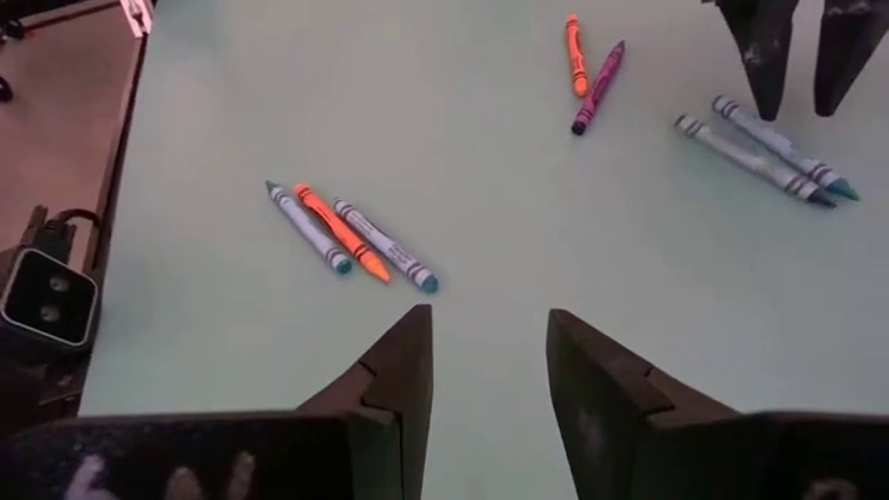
The arm's lateral step to align the jaws with the purple crayon at 613,61 is 3.8 inches right.
Looking down the gripper's axis, the fingertips are behind the orange crayon at 313,202 by 6.3 inches.
The end-effector-frame vertical offset from the gripper line to the purple crayon at 613,61 comes out to 2.8 inches up.
The separation between the fingertips and the blue-grey crayon at 335,256 measures 5.9 inches.
The lateral shift required before the jaws line up with the orange crayon at 313,202 is 3.6 inches left.
In the pointing direction, the distance still to close between the jaws and the purple crayon at 613,61 is 8.9 inches.
